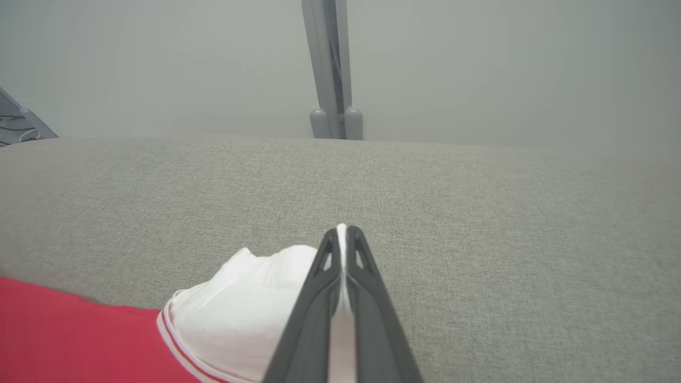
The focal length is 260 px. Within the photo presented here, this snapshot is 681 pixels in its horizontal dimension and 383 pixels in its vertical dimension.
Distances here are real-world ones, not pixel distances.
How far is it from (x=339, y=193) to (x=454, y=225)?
10.3 cm

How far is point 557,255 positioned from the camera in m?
0.20

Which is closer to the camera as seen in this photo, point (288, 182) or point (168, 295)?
point (168, 295)

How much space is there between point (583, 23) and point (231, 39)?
0.58 metres

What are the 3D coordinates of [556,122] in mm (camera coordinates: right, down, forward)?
(408, -131, 486)

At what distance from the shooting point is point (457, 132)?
55.8 centimetres

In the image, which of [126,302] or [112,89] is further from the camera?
[112,89]

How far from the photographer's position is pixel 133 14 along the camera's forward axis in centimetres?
49.1

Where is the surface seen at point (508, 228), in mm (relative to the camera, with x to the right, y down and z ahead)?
(138, 31, 215)

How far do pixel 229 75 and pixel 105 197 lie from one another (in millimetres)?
393

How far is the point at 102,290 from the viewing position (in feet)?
0.62

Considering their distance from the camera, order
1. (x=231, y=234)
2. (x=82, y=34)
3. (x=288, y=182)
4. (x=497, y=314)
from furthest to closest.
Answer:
(x=82, y=34) → (x=288, y=182) → (x=231, y=234) → (x=497, y=314)

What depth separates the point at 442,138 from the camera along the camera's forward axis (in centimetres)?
57.7

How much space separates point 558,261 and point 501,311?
68 millimetres

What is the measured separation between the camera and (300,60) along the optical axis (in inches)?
19.87

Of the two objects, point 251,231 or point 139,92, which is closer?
point 251,231

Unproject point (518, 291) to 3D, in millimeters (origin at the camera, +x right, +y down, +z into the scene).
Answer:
(122, 69, 178)

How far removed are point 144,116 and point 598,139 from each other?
1.07 m

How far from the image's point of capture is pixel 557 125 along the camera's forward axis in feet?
1.61

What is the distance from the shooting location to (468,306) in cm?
17.2

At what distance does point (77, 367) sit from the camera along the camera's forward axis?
0.15m

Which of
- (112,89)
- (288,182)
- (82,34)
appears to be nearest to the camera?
(288,182)

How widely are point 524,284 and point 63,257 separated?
1.189 feet
